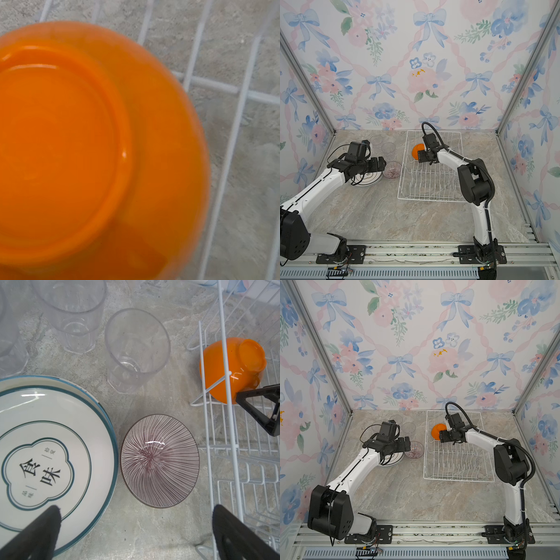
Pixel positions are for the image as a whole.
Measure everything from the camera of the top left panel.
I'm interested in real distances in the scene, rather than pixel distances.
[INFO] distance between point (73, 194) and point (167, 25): 12.7 centimeters
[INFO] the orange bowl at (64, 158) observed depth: 7.1 centimeters
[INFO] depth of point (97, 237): 6.6 centimeters
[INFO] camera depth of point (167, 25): 16.8 centimeters
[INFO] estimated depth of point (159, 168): 7.5 centimeters
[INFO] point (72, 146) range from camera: 7.2 centimeters
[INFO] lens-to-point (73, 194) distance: 6.9 centimeters
